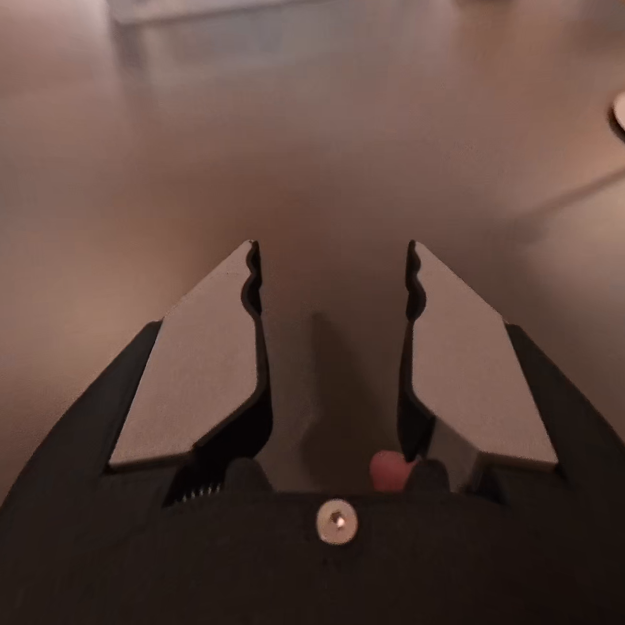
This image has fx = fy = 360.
Given the spot at pixel (x=443, y=222) and the spot at pixel (x=398, y=469), the farther one from the lens is the spot at pixel (x=443, y=222).
Along the camera's viewing axis, the spot at pixel (x=455, y=62) is 10.0 in out.
When the spot at pixel (x=207, y=217) and the spot at pixel (x=142, y=537) are compared by distance to the camera, the closer is the spot at pixel (x=142, y=537).
